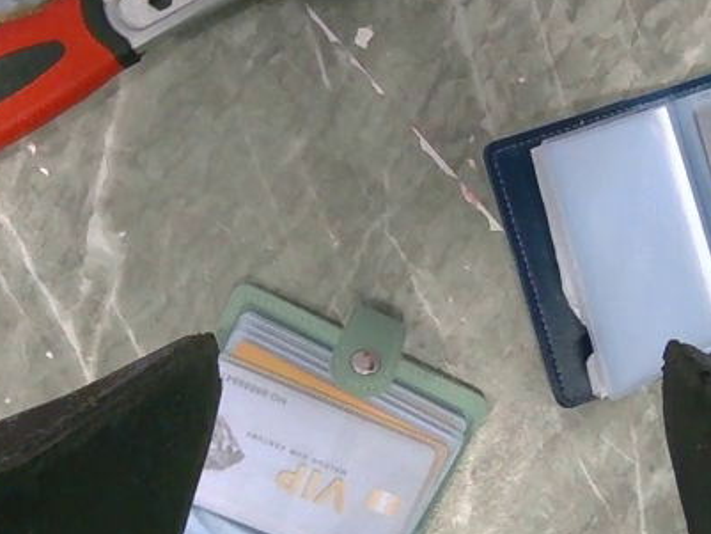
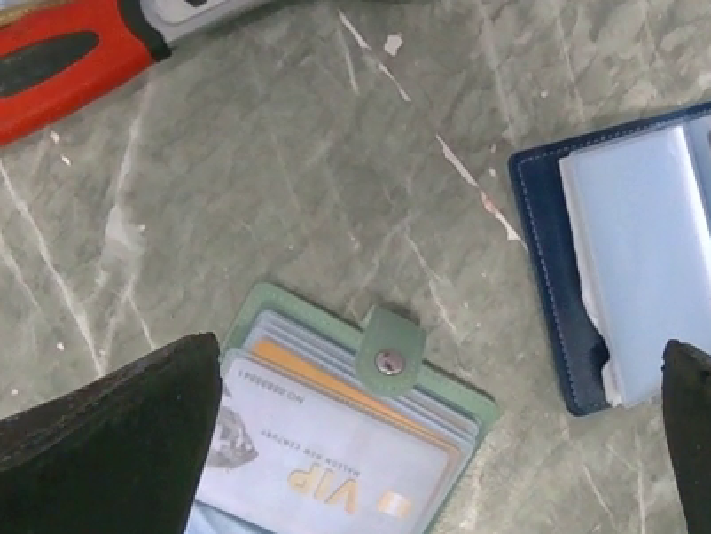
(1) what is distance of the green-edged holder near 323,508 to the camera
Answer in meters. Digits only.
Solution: 0.285
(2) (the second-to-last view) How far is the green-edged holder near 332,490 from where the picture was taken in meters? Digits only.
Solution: 0.284
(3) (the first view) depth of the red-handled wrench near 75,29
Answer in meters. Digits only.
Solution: 0.275
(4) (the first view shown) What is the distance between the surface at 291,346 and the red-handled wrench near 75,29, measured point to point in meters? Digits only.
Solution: 0.131
